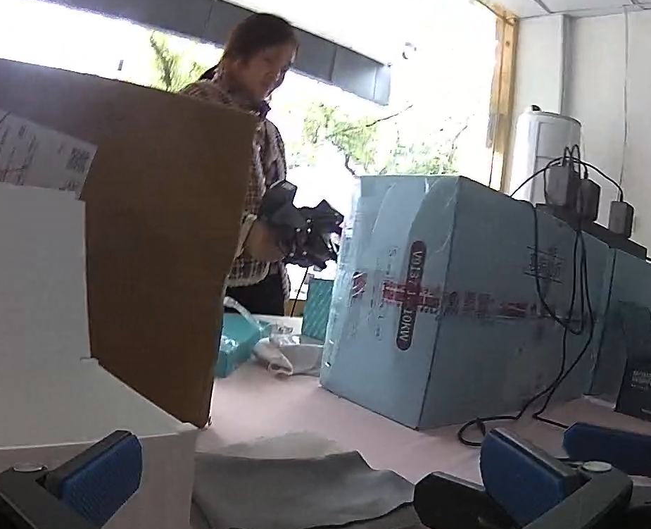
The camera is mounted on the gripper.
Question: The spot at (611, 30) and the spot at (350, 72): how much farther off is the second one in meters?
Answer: Around 1.54 metres, I think.

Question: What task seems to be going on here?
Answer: The task isn't clear, but the open gripper is facing a grey cloth on the table, so it may be about to handle it.

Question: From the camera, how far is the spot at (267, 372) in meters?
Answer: Close to 0.71 metres.

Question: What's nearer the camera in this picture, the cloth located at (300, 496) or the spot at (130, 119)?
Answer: The cloth located at (300, 496).

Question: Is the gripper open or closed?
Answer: It is open.

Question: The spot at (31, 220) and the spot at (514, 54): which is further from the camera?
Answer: Farther: the spot at (514, 54)

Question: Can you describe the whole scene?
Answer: A pale pink tabletop holds a large light blue box with black cables and power adapters on top, a grey cloth, and some teal and white items. A brown and white cardboard box fills the left side, and blue and black gripper jaws show at the bottom. Behind the table, a person in a plaid shirt stands in front of bright windows with trees outside, holding something black.

